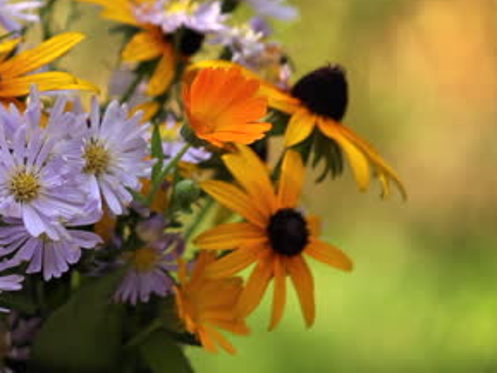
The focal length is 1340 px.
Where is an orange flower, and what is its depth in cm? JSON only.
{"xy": [267, 234], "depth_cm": 44.2}
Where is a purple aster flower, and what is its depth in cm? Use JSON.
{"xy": [31, 174], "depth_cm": 38.1}
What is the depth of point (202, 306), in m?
0.444
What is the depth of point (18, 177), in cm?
37.9
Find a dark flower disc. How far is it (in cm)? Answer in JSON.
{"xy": [324, 91], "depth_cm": 46.1}
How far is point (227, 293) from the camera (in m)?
0.445
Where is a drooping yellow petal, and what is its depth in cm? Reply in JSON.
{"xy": [42, 85], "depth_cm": 42.4}
